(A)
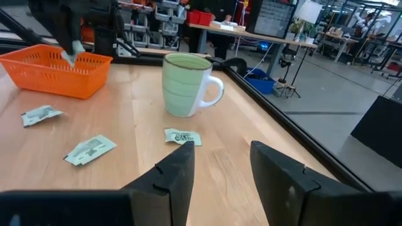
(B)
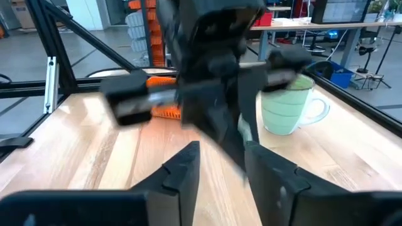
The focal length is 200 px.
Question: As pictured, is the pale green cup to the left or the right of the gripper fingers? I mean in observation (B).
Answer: right

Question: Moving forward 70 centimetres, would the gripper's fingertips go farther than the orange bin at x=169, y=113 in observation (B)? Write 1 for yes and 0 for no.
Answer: 1

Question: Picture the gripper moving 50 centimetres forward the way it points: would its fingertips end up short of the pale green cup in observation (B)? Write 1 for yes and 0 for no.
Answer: 0

